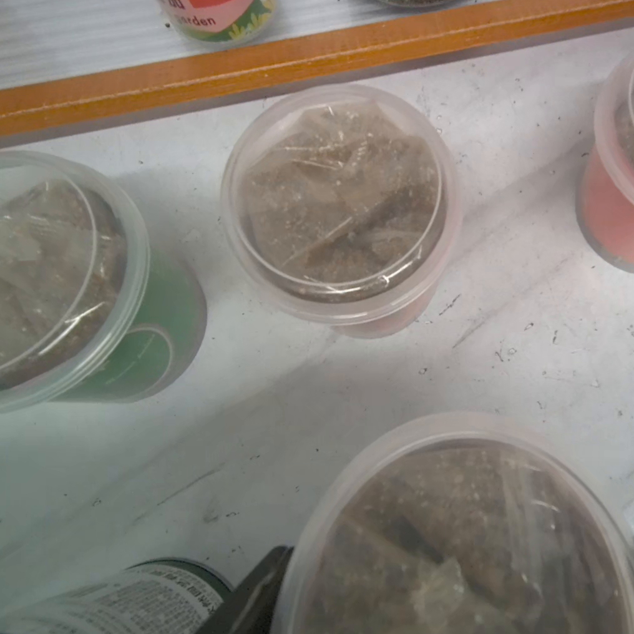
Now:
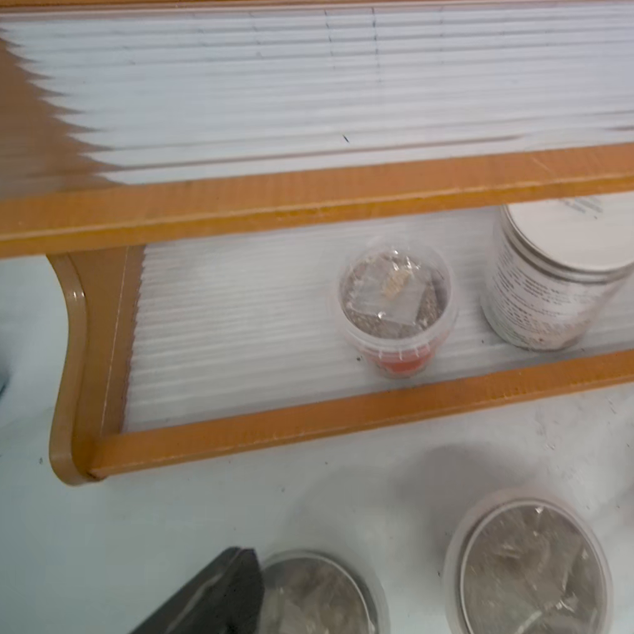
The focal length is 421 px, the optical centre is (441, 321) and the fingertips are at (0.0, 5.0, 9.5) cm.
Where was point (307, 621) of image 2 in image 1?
[15, 233]
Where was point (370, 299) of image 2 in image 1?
out of view
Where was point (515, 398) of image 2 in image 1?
[374, 50]
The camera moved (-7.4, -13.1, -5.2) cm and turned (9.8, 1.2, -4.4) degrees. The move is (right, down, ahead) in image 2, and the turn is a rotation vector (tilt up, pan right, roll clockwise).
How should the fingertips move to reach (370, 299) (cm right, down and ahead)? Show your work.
Match in image 1: out of view, so can't triangulate
Estimated depth ≈ 22.6 cm
Right of the camera = (x - centre x) * depth / focal length = (370 - 441) * 22.6 / 421 = -3.8 cm
Down from the camera = (y - centre y) * depth / focal length = (299 - 321) * 22.6 / 421 = -1.2 cm
From the fingertips = (right, down, depth) - fingertips = (-3.8, -1.2, 22.6) - (0.0, 5.0, 9.5) = (-3.8, -6.2, 13.1) cm
Between the fingers? no
